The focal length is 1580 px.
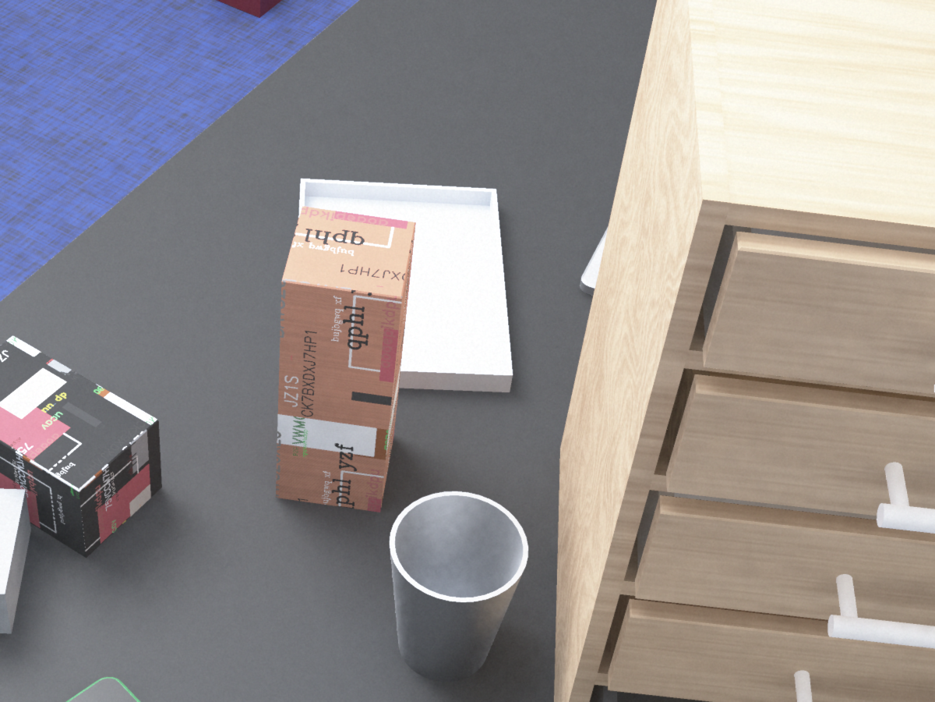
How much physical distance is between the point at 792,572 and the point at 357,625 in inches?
12.75

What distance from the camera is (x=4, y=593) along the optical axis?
3.124 feet

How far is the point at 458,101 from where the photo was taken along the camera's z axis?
142.5 cm

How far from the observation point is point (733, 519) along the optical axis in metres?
0.773

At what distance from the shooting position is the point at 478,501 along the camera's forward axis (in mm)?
967

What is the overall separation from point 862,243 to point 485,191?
0.571 meters

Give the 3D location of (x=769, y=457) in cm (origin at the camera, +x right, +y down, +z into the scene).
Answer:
(14.1, 5.0, 73.9)

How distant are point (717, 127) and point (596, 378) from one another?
298mm

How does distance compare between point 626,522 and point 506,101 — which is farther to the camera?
point 506,101

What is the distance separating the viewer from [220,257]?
49.02 inches

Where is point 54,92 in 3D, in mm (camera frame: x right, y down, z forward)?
(-687, -430, 2635)

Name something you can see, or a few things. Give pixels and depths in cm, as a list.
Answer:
- cup (454, 565): 100.2 cm

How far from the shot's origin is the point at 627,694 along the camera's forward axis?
3.211 feet

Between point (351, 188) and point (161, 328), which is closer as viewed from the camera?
point (161, 328)

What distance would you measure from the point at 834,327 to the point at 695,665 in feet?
0.840

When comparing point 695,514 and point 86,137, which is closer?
point 695,514

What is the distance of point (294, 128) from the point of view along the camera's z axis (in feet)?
4.501

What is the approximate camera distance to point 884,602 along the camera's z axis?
81.0 cm
